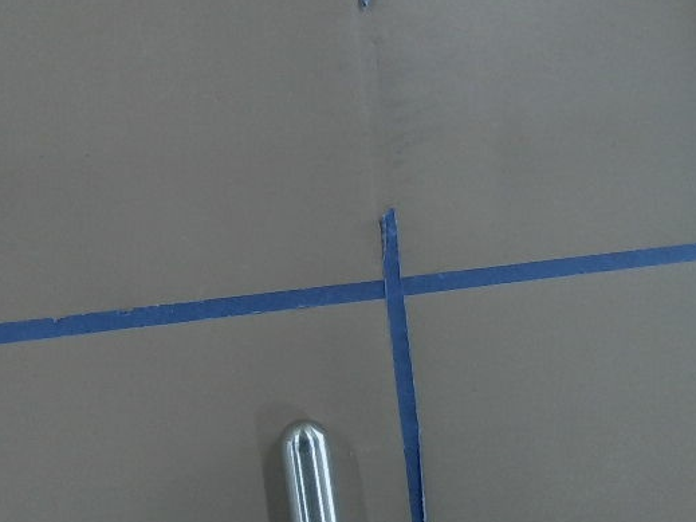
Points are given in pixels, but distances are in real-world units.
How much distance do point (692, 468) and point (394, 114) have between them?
257 mm

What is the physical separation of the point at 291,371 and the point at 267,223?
75 mm

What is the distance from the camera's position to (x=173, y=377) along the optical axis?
305mm

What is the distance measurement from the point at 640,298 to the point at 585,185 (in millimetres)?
70

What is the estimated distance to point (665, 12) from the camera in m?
0.354

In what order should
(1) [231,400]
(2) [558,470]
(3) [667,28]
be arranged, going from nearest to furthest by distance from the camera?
1. (1) [231,400]
2. (2) [558,470]
3. (3) [667,28]

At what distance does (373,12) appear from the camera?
0.330 metres

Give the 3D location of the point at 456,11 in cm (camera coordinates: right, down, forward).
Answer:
(5.8, -13.2, 33.6)

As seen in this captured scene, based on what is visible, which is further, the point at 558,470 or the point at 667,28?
the point at 667,28

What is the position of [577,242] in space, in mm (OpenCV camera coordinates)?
(125, -10, 340)

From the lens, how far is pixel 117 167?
1.008ft

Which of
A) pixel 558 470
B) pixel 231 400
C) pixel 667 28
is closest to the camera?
pixel 231 400

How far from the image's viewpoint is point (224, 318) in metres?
0.310

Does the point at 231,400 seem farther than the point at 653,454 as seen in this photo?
No

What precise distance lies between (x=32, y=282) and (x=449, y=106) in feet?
0.741

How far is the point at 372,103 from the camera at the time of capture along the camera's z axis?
327 mm

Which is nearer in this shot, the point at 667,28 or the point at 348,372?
the point at 348,372

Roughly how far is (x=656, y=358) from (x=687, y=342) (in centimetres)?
2.1

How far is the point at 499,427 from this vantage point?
32.7cm

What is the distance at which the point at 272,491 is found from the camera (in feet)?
1.012

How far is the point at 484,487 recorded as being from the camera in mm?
324

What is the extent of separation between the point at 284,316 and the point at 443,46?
16.5 centimetres

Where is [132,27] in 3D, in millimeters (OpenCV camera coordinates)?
(-105, -114, 312)
